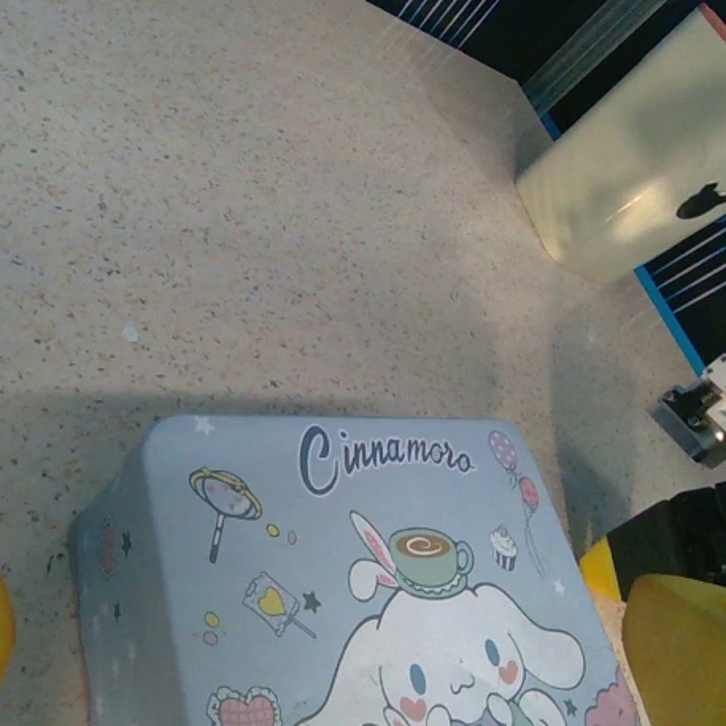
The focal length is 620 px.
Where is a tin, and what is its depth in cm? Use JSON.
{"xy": [355, 586], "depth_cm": 17.8}
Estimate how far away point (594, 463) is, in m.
0.448
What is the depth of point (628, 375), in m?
0.560
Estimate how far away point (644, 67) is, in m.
0.527
